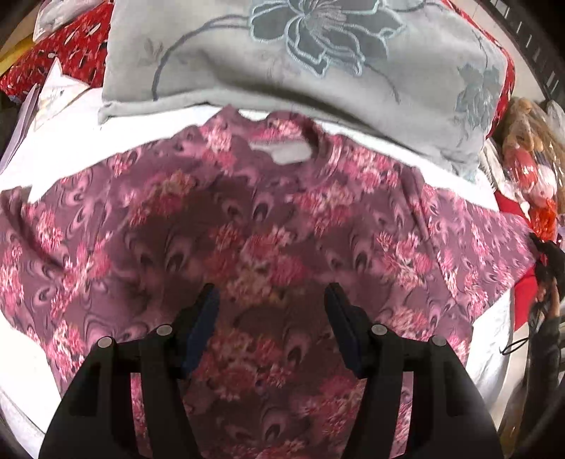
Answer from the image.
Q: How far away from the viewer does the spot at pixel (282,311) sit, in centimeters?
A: About 12.5 centimeters.
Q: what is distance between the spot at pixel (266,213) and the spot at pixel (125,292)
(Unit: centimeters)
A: About 10.6 centimeters apart.
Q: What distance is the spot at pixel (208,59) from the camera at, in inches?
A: The camera is 6.3 inches from the spot at pixel (208,59).
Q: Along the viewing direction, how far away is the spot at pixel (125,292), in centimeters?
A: It's roughly 10.6 centimeters from the lens.
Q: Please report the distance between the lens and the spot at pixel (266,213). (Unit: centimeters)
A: I'd estimate 14.7 centimeters.
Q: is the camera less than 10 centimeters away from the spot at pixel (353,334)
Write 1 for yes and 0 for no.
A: 1
